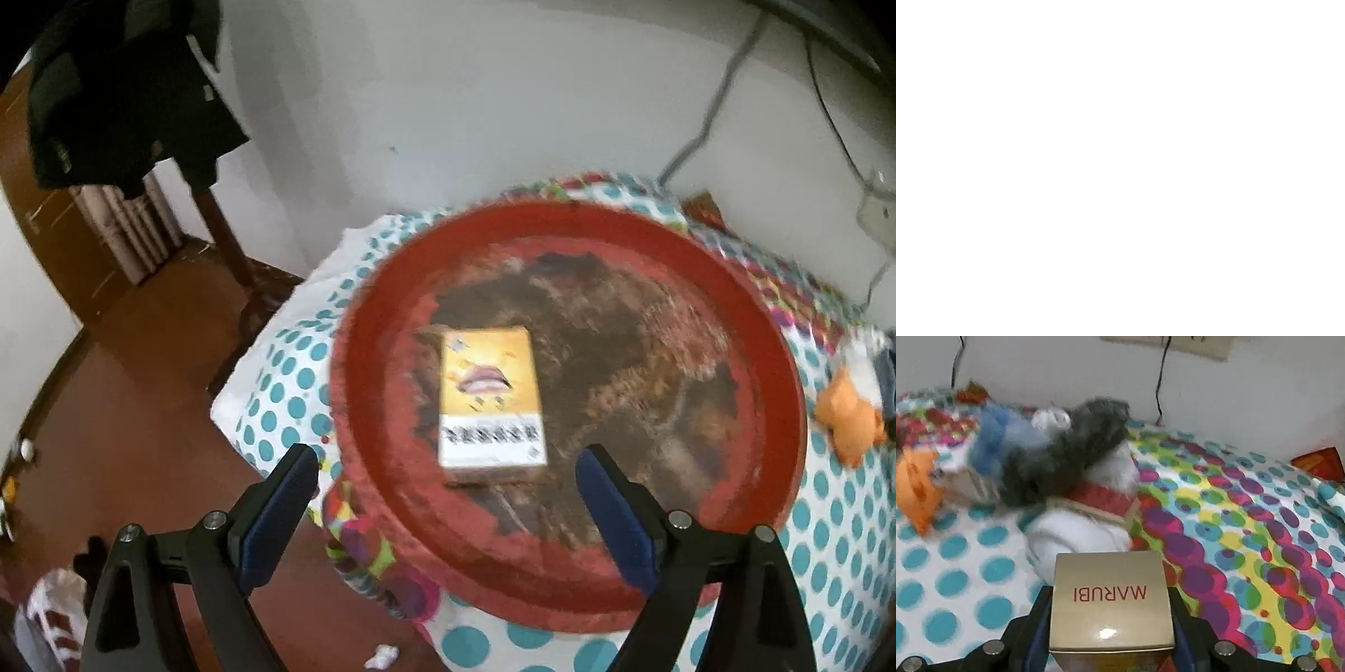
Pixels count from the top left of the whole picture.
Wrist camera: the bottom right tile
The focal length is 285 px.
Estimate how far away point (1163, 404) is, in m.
0.369
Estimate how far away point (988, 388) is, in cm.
43.1
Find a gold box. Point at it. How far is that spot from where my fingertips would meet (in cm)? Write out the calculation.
Where the fingertips would meet: at (1110, 595), depth ≈ 12.9 cm
Gold box: at (1111, 607), depth ≈ 9.9 cm
Ahead = object depth - fingertip depth = 9.9 - 12.9 = -3.0 cm
Right of the fingertips ≈ 0.0 cm
Down from the fingertips ≈ -0.4 cm
Straight-line distance = √(ahead² + right² + down²) = √((-3.0)² + 0.0² + (-0.4)²) = 3.0 cm
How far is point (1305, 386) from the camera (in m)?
0.278
